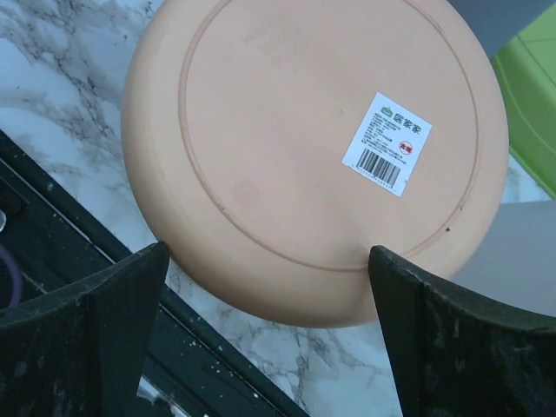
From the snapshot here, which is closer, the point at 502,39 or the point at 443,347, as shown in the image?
the point at 443,347

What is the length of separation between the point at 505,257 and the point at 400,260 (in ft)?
0.701

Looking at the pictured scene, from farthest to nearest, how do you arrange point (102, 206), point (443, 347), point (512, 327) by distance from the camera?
1. point (102, 206)
2. point (443, 347)
3. point (512, 327)

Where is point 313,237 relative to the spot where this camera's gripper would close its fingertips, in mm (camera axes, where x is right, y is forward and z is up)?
(20, 2, 8)

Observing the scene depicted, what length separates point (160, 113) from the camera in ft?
0.483

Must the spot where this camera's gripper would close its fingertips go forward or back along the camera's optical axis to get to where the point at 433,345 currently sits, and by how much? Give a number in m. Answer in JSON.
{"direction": "back", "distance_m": 0.062}

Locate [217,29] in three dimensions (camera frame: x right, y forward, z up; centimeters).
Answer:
(-3.0, 16.1, 8.6)

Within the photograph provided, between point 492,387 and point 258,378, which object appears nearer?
point 492,387

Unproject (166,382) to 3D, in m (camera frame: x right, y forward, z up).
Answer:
(-0.119, 0.351, -0.179)

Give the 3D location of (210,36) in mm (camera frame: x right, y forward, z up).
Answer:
(-33, 159, 83)

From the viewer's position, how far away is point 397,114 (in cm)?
17.2

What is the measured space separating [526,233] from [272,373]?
0.931ft

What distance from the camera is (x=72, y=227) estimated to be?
35.6cm

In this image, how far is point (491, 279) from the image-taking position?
28.1cm

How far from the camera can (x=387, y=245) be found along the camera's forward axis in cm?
15.8

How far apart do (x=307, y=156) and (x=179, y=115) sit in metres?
0.060

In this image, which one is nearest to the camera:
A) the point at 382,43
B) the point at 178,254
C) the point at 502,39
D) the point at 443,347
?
the point at 443,347

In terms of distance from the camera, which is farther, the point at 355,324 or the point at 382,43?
the point at 382,43

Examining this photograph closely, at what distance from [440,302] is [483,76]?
0.159 meters

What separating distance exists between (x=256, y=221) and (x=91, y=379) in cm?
8.1

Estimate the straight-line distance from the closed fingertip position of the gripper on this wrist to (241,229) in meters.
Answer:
0.016

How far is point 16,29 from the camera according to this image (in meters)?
0.372

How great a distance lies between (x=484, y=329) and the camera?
0.065m

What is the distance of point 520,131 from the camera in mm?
457

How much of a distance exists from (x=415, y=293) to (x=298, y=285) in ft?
0.191

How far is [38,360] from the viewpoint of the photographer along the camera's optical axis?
0.234 feet

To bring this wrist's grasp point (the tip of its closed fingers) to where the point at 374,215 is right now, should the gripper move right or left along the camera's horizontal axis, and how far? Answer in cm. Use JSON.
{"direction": "right", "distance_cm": 5.0}
